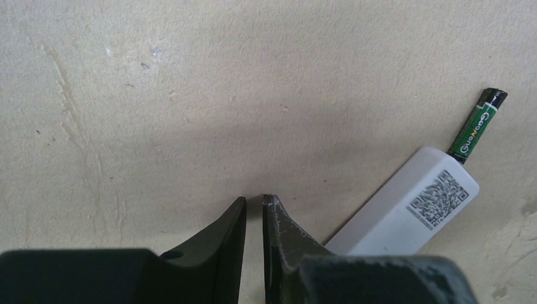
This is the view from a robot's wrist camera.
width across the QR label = 28 mm
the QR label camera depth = 143 mm
